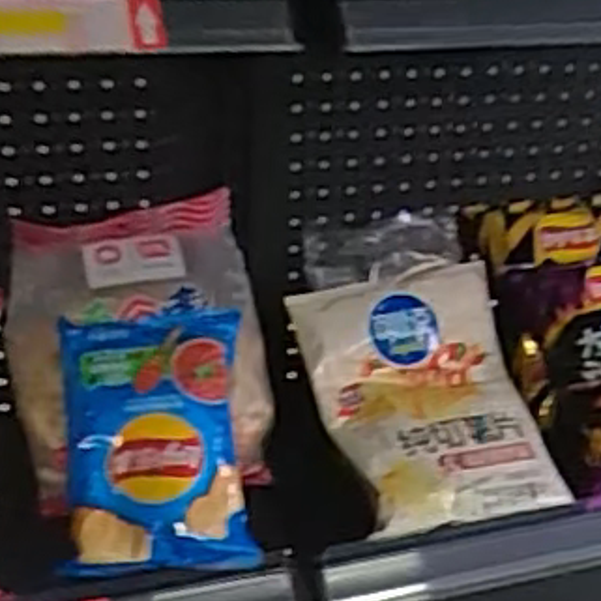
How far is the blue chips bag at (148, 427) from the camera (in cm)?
79.4
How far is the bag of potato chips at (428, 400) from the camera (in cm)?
87.3
